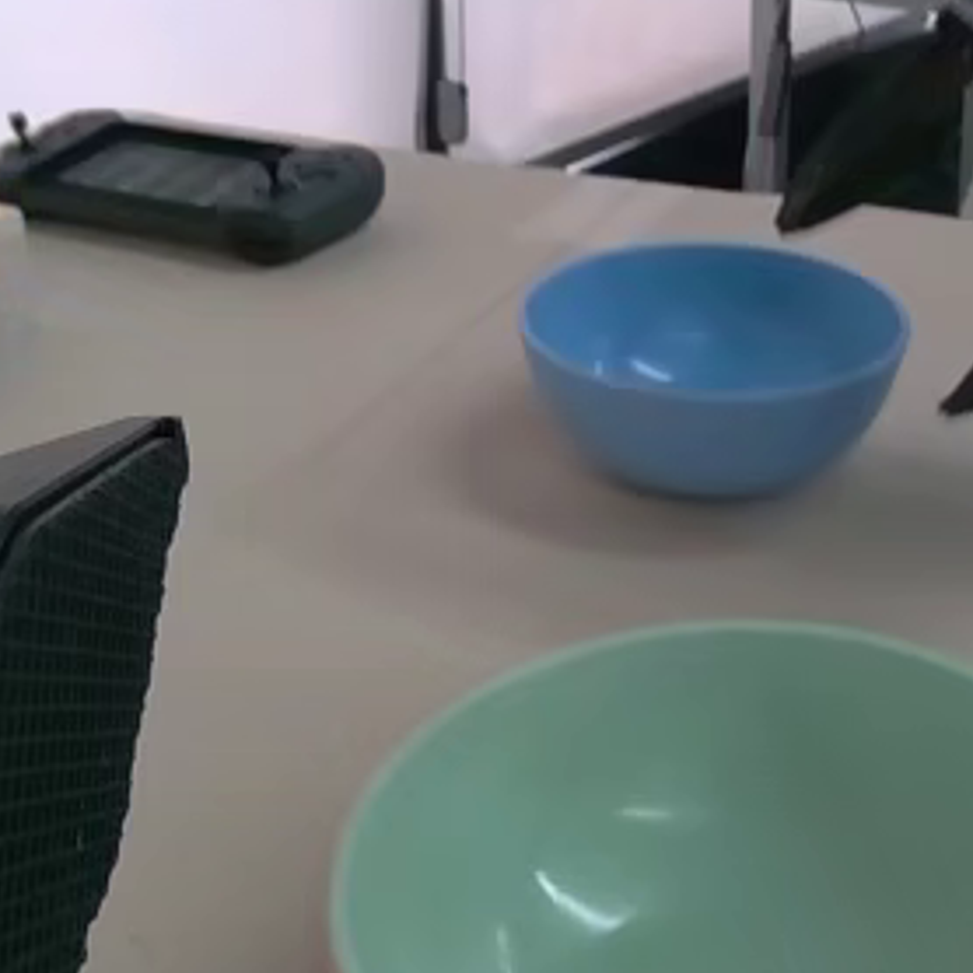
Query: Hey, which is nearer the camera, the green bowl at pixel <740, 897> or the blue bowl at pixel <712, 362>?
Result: The green bowl is nearer the lens.
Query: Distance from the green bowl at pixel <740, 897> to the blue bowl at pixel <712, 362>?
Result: 26 centimeters or so.
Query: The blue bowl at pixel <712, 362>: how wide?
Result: 12 centimeters wide.
